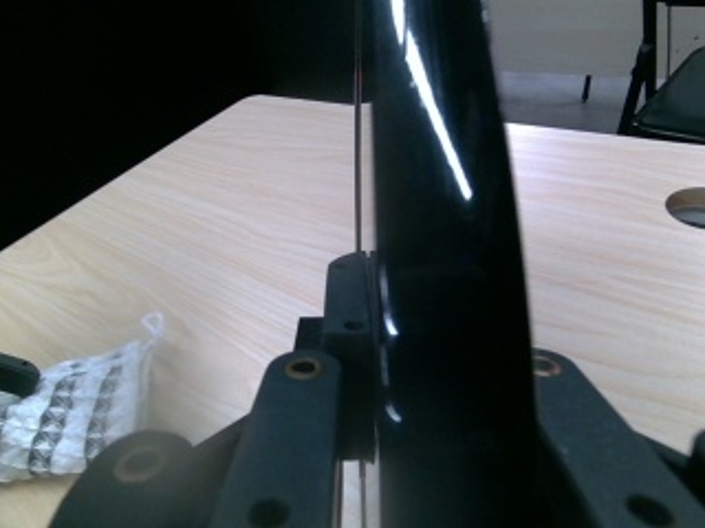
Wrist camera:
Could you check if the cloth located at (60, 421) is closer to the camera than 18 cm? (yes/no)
no
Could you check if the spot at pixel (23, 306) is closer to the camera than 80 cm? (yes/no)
yes
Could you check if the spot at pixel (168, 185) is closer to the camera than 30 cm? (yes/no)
no
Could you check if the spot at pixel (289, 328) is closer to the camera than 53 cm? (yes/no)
yes
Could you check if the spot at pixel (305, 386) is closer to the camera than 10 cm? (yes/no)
yes
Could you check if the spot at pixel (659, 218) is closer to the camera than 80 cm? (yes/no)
yes
